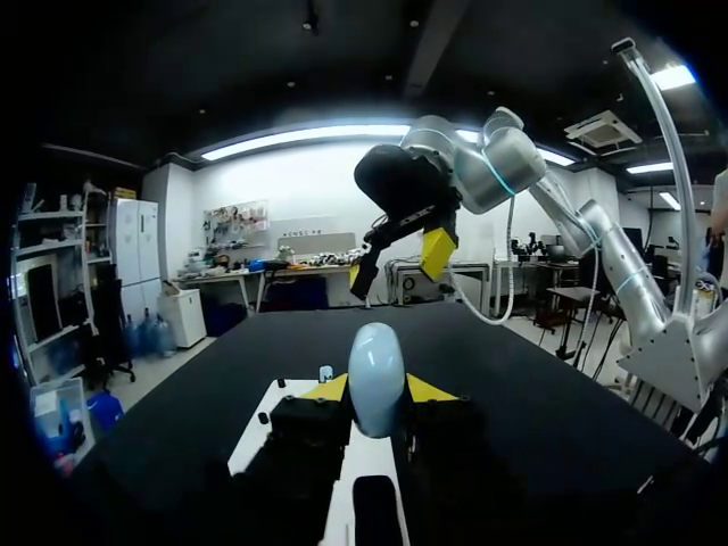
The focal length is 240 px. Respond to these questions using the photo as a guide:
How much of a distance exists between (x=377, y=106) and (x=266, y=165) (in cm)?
171.4

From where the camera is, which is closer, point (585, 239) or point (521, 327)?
point (585, 239)

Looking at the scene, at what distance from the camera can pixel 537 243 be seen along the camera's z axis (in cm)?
281.3

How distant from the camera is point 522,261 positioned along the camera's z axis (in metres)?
2.67

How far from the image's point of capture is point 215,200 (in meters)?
2.81

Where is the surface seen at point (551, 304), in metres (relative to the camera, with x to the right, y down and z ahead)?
(2.349, 0.248, 2.704)

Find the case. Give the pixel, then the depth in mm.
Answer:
[375, 381], 84 mm

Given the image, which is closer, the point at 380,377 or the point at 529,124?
the point at 380,377

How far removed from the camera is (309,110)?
2.32 m

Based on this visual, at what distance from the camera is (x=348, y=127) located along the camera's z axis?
7.961ft

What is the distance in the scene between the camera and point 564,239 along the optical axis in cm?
52.7

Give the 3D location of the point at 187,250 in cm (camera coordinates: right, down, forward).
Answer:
(-292.4, -53.7, 273.1)

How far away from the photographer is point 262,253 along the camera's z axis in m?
2.93

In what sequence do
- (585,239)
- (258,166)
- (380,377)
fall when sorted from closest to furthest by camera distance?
(380,377) → (585,239) → (258,166)

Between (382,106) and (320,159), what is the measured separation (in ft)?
3.64

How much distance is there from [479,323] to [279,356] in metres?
0.46

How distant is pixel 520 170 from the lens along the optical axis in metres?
0.29

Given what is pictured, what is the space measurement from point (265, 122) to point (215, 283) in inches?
89.03
